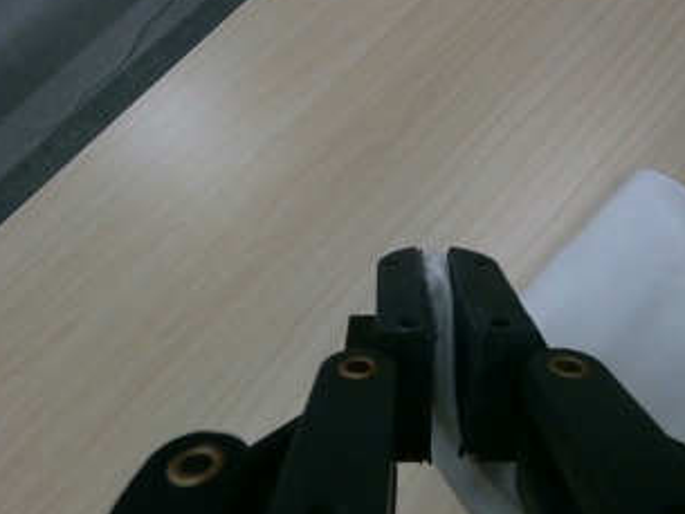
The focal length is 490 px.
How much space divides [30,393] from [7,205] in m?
1.339

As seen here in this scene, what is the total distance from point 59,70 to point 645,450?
6.077 ft

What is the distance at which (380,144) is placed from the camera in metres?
0.298

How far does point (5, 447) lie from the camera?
0.999 ft

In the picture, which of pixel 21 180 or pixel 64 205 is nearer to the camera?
pixel 64 205

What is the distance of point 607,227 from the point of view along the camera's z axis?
23.4cm

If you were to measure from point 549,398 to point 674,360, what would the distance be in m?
0.190

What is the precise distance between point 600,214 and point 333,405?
224 mm

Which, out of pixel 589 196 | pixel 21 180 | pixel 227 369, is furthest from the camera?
pixel 21 180

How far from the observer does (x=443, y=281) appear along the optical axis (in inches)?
3.97

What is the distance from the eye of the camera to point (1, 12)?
1.746 metres

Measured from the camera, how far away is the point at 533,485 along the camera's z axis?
70mm

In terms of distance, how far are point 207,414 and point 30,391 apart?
12.2 cm

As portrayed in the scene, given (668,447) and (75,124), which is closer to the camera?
(668,447)

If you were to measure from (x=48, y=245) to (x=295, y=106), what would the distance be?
0.193 m

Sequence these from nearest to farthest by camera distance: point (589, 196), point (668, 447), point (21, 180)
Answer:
point (668, 447), point (589, 196), point (21, 180)

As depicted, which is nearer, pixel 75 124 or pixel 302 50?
pixel 302 50

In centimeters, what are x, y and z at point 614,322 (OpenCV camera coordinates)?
(13.0, 3.1, 22.0)

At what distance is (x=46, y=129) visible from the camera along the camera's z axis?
4.884ft

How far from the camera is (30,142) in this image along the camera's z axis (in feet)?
4.877

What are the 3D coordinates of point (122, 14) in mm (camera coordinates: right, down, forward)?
(-681, -759, 1588)

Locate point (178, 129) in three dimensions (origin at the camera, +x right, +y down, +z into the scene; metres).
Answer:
(-0.114, -0.090, 0.355)

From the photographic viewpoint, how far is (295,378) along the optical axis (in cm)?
26.4
